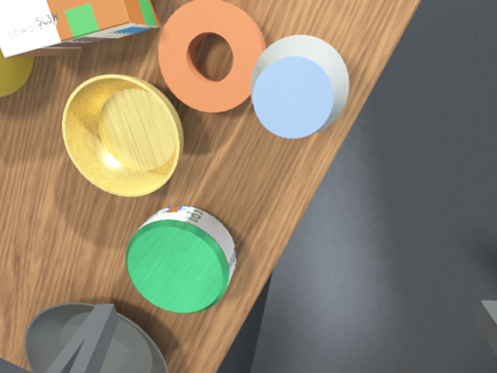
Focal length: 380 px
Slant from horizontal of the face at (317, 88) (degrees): 0 deg
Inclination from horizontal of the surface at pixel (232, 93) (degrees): 0 deg
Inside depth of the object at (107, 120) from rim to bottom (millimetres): 27 millimeters
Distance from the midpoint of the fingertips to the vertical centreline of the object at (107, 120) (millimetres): 134 millimeters
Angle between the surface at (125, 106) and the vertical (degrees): 90 deg
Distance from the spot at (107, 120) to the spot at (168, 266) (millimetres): 123 millimeters
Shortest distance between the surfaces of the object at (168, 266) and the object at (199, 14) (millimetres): 81 millimeters
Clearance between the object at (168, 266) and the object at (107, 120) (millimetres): 22 millimeters
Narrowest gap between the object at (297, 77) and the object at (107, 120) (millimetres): 67 millimeters
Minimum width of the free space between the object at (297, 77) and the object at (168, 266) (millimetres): 107 millimeters
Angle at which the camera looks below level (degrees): 67 deg
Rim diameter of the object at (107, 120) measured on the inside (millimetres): 83 millimeters
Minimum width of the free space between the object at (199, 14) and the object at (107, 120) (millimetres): 6 millimeters
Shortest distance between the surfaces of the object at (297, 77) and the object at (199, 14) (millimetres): 5 millimeters
